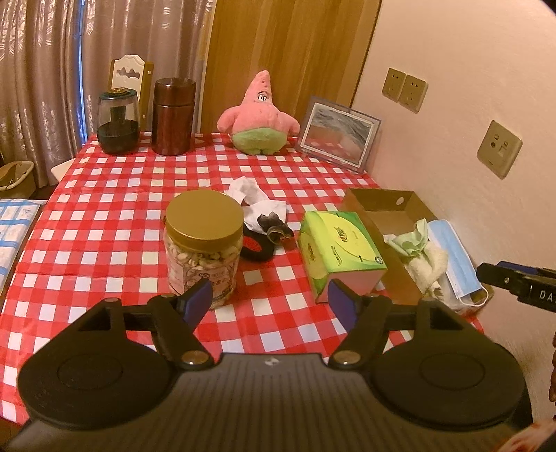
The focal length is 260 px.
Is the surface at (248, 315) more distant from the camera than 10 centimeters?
Yes.
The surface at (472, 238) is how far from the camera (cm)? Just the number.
42.0
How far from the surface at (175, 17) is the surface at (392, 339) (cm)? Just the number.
165.6
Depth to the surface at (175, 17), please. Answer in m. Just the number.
1.044
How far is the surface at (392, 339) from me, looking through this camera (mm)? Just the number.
333
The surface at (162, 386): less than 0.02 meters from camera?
No.
